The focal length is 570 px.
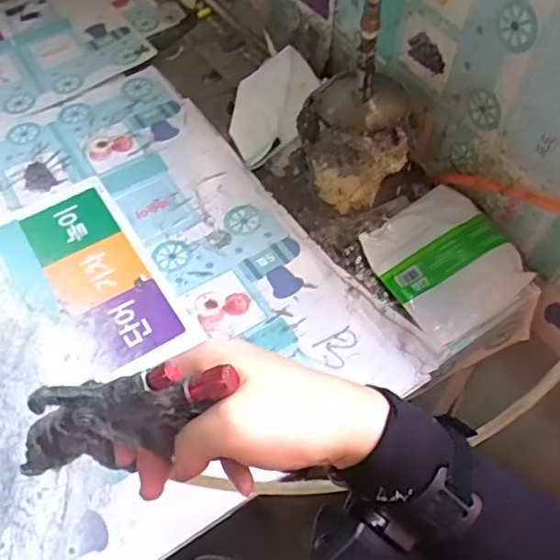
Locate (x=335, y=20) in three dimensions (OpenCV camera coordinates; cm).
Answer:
(6.3, -29.6, 65.5)

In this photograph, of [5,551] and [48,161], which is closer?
[5,551]

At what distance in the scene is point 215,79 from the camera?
749 millimetres

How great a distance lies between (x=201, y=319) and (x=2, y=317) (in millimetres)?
188

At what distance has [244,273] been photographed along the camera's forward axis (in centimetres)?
56.7

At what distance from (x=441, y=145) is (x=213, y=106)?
0.28m

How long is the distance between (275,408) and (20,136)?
55.4 cm

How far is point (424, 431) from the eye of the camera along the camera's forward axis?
307 mm

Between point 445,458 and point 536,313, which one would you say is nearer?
point 445,458

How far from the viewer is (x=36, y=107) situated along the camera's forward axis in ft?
2.36

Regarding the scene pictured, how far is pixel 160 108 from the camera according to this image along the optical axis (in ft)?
2.32

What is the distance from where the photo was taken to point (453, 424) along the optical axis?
12.86 inches

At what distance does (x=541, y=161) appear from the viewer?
0.50 metres

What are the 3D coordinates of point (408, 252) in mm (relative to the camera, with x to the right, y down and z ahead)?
(126, -26, 559)

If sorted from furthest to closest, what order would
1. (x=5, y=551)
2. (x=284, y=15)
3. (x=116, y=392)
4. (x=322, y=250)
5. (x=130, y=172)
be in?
(x=284, y=15) > (x=130, y=172) > (x=322, y=250) > (x=5, y=551) > (x=116, y=392)

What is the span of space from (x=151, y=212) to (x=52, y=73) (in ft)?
0.96

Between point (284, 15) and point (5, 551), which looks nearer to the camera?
point (5, 551)

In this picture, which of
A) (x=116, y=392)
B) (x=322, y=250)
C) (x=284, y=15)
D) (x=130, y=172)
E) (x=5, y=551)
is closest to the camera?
(x=116, y=392)

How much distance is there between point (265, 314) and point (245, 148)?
21.7 cm

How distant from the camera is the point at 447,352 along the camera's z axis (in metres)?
0.52

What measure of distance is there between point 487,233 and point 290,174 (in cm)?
21.8

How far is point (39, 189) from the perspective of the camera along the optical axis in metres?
0.63

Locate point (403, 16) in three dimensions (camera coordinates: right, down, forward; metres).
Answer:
(0.121, -0.258, 0.561)
